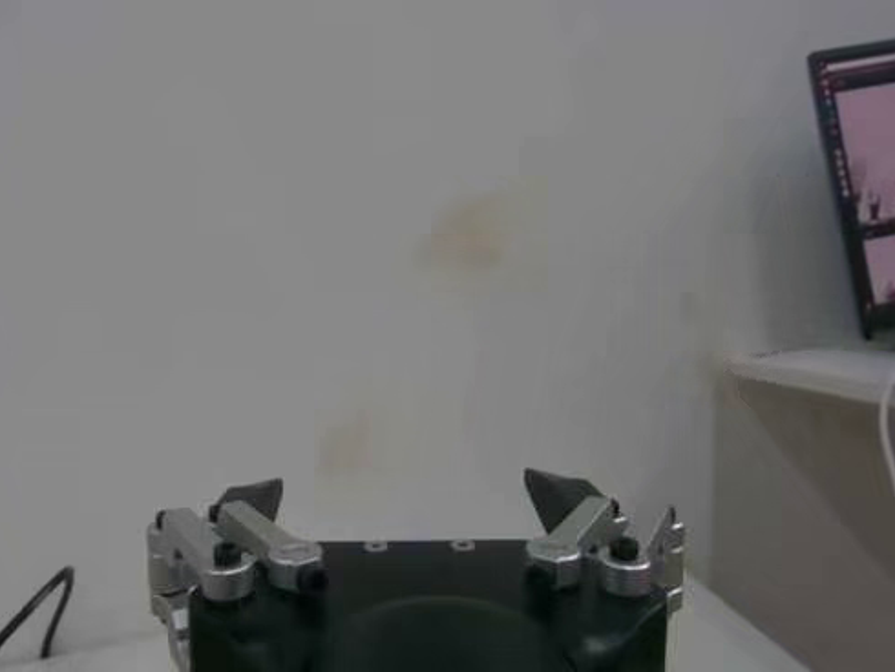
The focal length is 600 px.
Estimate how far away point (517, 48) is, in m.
0.590
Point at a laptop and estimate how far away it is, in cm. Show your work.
Location: (890, 183)
Opposite edges: (882, 41), (882, 329)
Size in the image = 329 - 41 = 288 px
Real size ≈ 26.1 cm
Distance = focal length × real size / size in the image = 600 × 26.1 / 288 = 54.4 cm
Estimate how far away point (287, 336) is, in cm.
58.0
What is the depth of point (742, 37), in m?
0.617
